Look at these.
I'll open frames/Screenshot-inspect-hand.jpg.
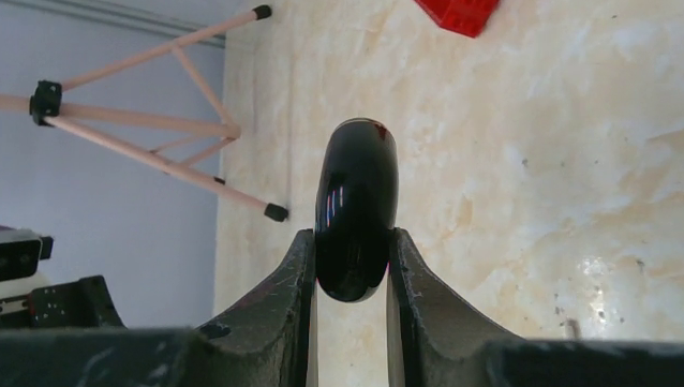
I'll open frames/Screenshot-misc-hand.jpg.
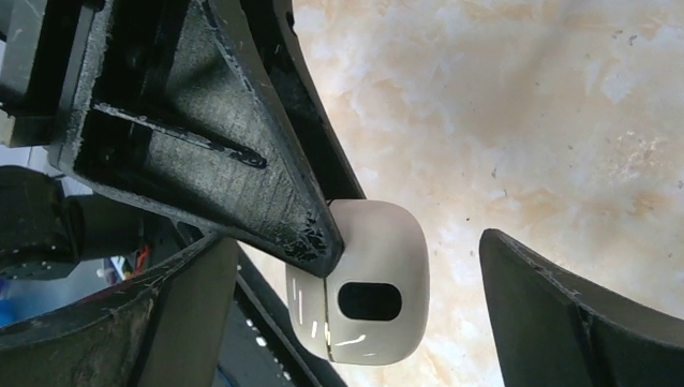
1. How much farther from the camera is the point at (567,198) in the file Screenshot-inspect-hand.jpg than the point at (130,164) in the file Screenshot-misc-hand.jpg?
96 mm
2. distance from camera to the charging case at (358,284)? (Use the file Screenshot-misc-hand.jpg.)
136 mm
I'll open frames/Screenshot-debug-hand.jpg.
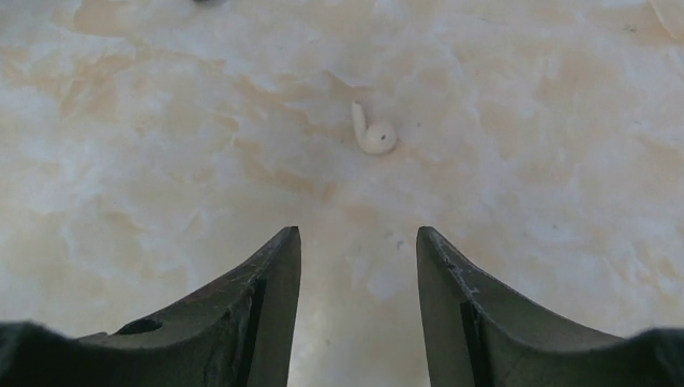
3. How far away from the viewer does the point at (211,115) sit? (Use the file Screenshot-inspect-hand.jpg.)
961 mm
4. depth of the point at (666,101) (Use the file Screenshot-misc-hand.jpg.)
188 mm
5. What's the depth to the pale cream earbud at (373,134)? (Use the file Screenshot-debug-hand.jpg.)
229 mm
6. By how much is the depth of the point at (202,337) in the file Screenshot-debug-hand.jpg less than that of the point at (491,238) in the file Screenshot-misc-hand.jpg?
67 mm
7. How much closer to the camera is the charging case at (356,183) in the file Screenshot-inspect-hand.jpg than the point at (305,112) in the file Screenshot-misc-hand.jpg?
26 mm
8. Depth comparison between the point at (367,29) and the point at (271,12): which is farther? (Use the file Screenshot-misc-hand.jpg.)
the point at (367,29)
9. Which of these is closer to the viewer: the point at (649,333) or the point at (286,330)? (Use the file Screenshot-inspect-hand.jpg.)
the point at (286,330)
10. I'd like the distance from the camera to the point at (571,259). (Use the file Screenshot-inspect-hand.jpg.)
235 mm
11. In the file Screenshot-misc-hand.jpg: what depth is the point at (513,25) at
230 mm
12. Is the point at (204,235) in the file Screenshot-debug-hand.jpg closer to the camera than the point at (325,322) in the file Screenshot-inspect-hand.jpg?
no
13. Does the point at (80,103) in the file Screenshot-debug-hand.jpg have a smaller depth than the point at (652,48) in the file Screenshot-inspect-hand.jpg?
no
